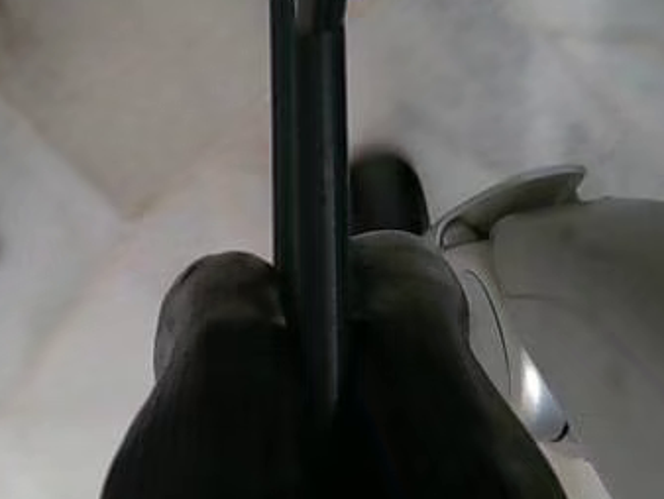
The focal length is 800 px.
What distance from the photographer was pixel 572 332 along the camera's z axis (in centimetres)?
23.3

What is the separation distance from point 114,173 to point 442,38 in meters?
0.274

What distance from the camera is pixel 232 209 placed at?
0.629m

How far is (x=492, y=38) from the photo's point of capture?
61.7 centimetres

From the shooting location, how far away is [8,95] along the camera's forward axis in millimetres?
612

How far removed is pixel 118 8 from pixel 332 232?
1.919ft

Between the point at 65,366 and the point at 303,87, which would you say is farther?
the point at 65,366

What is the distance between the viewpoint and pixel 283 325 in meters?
0.073

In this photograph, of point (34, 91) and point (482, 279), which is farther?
point (34, 91)

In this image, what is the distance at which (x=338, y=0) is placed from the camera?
0.226 feet

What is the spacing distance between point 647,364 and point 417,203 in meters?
0.439

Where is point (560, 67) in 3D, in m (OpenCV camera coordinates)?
(0.172, -0.137, 0.623)

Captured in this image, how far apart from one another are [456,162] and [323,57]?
56.8 centimetres

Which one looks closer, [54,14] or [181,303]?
[181,303]

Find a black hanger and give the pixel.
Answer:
(307, 61)

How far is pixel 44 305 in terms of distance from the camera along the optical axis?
0.638 m

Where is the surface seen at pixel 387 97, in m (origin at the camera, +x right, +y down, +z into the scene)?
(0.043, -0.116, 0.620)

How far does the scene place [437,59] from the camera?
0.617m
